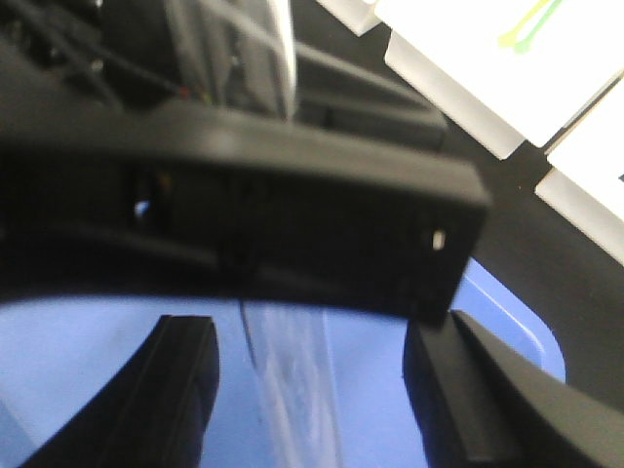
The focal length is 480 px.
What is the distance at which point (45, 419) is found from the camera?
0.246 meters

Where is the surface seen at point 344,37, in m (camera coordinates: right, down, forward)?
(0.029, -0.157, 0.414)

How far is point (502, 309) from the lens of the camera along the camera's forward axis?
0.297m

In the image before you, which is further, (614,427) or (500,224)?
(500,224)

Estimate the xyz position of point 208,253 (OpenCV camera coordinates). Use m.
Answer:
(-0.014, 0.004, 0.064)

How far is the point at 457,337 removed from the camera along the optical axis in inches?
3.85

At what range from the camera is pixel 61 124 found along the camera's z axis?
5.7 centimetres

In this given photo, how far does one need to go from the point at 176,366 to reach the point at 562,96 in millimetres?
321

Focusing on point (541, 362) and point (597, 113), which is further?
point (597, 113)

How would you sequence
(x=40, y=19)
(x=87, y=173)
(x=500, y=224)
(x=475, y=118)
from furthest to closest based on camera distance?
1. (x=500, y=224)
2. (x=475, y=118)
3. (x=40, y=19)
4. (x=87, y=173)

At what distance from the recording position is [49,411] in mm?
249

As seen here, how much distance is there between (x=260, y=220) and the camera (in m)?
0.062

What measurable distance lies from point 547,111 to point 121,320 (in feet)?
0.989

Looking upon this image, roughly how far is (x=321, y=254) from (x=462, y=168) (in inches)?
0.87

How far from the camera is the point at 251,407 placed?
0.273 meters

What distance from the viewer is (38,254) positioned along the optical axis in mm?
62

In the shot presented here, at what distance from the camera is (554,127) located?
0.320 metres

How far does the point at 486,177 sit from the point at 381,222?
0.354 m

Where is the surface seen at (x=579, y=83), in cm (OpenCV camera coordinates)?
(17.7, -9.1, 31.9)

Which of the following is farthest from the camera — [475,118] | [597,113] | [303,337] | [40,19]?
[475,118]

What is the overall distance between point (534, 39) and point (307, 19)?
0.185 meters

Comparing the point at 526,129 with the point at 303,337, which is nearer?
the point at 303,337
